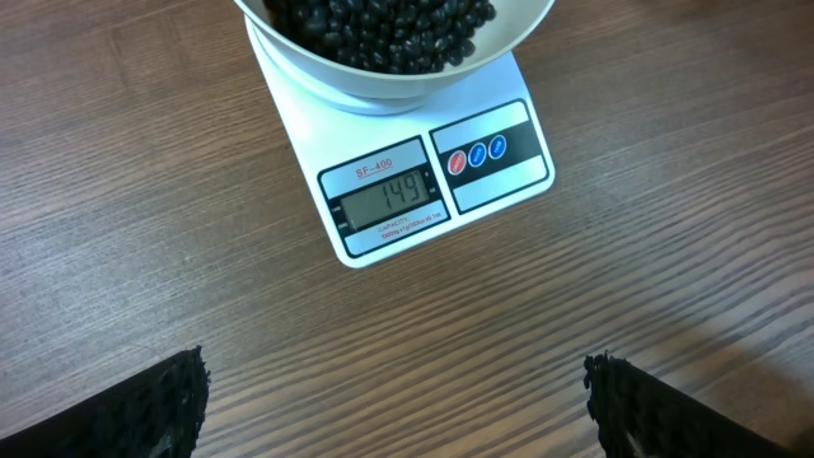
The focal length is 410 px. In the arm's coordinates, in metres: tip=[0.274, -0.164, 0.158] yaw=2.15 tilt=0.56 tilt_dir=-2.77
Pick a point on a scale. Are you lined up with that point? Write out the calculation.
Scale: pixel (420, 191)
Spot straight below the gripper: (370, 307)
Gap right in the picture ≈ 0.027 m
Gap up in the picture ≈ 0.073 m
Picture right, in the arm's axes = (cos(yaw), sin(yaw)) = (cos(2.15), sin(2.15)) = (-0.547, 0.837)
Picture up, in the arm's axes = (-sin(yaw), cos(yaw)) = (-0.837, -0.547)
Move = gap right × picture right + gap up × picture up = 0.027 × (-0.547, 0.837) + 0.073 × (-0.837, -0.547) = (-0.076, -0.017) m
Target = tip + move = (0.274, -0.164) + (-0.076, -0.017) = (0.198, -0.181) m
Length of the move = √((-0.076)² + (-0.017)²) = 0.078 m
Lined up (within 0.02 m)? 0.078 ≥ 0.02, so no
